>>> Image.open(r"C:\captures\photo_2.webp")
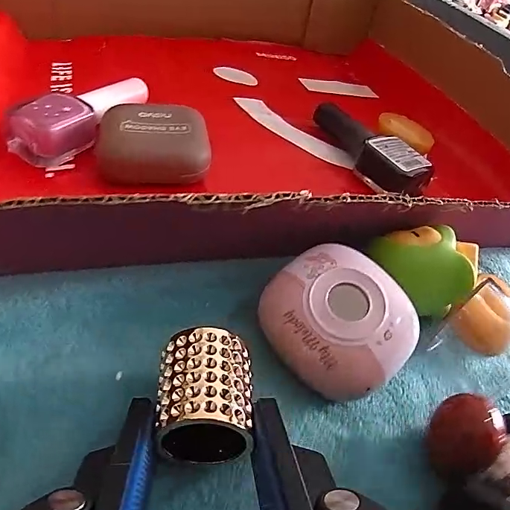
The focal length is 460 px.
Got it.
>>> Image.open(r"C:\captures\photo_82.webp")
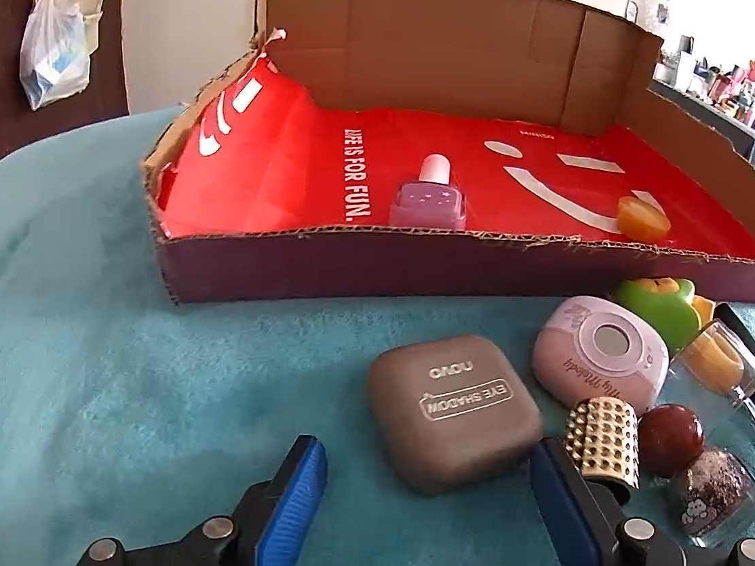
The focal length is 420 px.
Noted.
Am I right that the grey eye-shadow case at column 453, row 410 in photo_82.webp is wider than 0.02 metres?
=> yes
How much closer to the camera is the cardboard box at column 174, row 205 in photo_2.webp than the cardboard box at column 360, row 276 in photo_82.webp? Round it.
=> 0.03 metres
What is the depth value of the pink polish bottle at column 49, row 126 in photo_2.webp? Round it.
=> 0.18 metres
